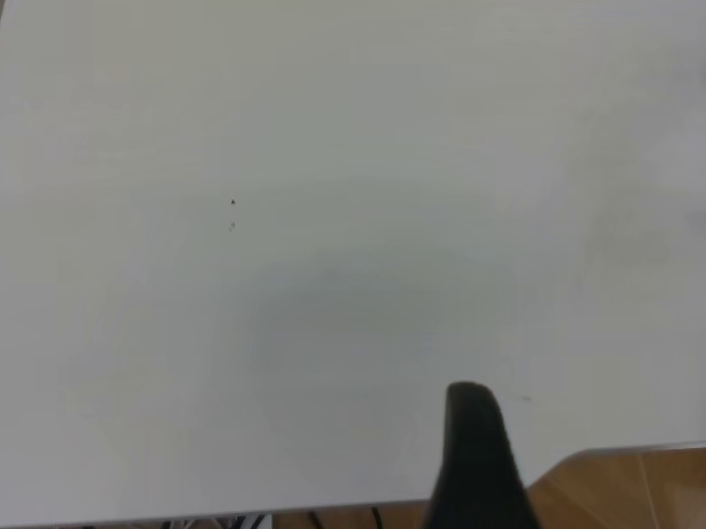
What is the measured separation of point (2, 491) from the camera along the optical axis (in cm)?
44.0

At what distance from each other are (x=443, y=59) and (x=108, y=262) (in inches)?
12.37

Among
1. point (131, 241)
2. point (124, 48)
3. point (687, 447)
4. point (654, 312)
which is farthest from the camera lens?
point (124, 48)

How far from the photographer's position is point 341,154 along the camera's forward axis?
1.803 feet

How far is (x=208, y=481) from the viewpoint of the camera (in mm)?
439

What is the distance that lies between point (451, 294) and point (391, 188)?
0.098 metres

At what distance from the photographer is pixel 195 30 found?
0.614 m

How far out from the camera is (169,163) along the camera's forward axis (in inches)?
21.70

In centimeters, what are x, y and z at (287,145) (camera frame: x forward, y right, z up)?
(55.6, -5.2, 9.5)

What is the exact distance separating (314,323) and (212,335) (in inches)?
2.78

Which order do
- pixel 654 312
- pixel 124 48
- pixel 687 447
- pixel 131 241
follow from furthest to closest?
pixel 124 48
pixel 131 241
pixel 654 312
pixel 687 447

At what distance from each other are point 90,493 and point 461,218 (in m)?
0.312

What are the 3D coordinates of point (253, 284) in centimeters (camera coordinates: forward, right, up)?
(50.1, -7.1, -1.4)

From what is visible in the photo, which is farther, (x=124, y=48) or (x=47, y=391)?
(x=124, y=48)

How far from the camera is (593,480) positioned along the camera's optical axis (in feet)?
3.432

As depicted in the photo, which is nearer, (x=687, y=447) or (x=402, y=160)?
(x=687, y=447)

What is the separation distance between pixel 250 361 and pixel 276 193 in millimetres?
136

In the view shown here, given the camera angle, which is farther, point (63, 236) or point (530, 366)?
point (63, 236)

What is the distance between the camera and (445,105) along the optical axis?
0.567 metres

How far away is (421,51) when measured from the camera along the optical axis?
59.3 cm

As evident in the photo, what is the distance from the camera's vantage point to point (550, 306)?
48.4cm

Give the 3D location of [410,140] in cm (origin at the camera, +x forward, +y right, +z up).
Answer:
(55.3, 4.5, 9.8)

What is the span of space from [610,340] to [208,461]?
277 millimetres
